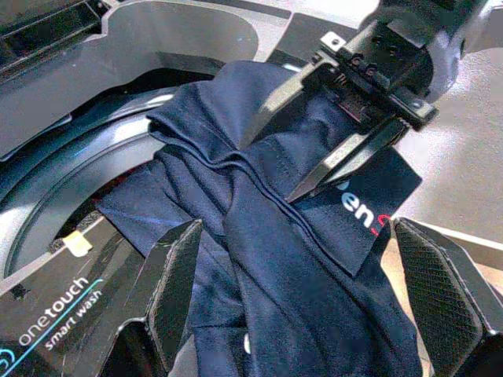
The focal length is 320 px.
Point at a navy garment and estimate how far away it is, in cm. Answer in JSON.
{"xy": [291, 275], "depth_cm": 15.4}
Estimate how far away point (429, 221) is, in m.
0.831
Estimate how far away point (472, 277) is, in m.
0.073
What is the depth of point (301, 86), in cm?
18.7
